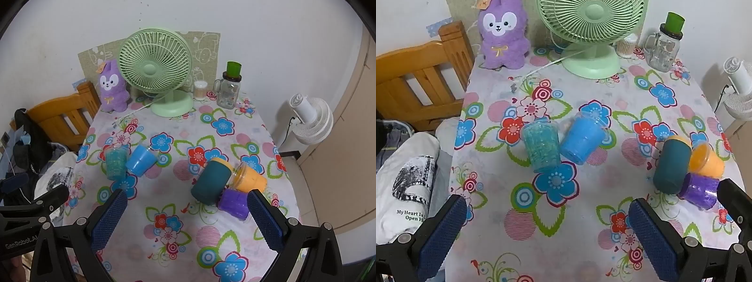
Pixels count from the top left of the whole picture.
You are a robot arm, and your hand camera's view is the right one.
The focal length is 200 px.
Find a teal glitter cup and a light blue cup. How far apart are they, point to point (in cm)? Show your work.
Teal glitter cup: pixel (541, 145), depth ≈ 34.3 cm
Light blue cup: pixel (582, 141), depth ≈ 34.7 cm
Difference across the image ≈ 7.1 cm
Depth difference = 34.7 − 34.3 = 0.4 cm
Total distance = √(difference across the image² + depth difference²) = √(7.1² + 0.4²) = 7.1 cm
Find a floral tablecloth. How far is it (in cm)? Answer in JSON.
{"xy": [544, 254], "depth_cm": 30.0}
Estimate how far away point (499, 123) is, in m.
0.44
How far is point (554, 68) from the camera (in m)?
0.53
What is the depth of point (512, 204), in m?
0.35
